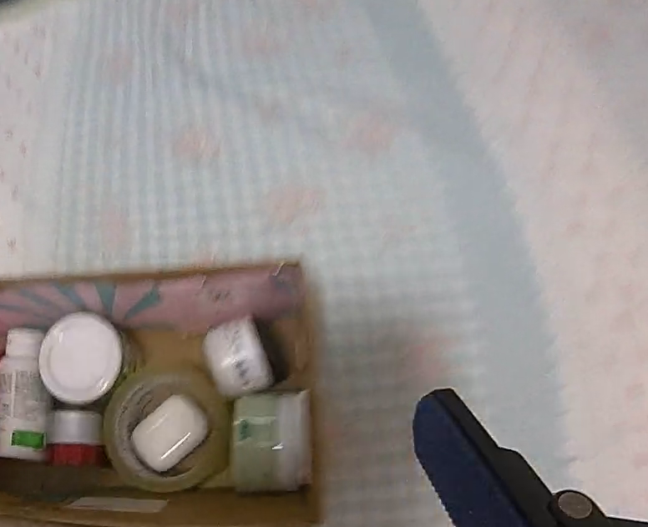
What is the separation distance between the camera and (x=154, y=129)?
480 millimetres

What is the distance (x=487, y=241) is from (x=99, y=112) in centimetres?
40.9

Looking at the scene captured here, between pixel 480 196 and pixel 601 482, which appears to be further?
pixel 480 196

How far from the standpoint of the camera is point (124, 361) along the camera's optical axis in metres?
0.356

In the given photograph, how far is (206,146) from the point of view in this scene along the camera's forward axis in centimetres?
47.0

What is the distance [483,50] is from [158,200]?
38.0 centimetres

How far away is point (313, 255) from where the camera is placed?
16.89 inches

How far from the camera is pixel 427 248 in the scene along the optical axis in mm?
430

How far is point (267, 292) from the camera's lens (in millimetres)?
356

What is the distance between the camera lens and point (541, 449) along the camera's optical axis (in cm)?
36.7

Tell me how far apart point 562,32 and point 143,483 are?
24.77 inches

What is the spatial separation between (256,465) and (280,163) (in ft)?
0.879

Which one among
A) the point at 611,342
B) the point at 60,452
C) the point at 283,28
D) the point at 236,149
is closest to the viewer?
the point at 60,452

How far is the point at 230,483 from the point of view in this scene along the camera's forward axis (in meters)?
0.350

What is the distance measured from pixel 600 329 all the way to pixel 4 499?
19.89 inches

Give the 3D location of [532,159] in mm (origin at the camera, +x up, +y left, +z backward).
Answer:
(95, -206, -461)

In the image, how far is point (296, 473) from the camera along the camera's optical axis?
0.311 metres

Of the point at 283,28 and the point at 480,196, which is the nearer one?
the point at 480,196

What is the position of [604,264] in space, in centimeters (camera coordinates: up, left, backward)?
(-0.3, -26.2, -42.2)

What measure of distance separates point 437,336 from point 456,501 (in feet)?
1.026

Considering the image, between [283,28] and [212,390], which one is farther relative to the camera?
[283,28]

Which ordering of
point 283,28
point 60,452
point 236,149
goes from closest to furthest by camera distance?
point 60,452 → point 236,149 → point 283,28

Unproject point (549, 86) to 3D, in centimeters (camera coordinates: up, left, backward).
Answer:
(18.1, -25.4, -49.4)
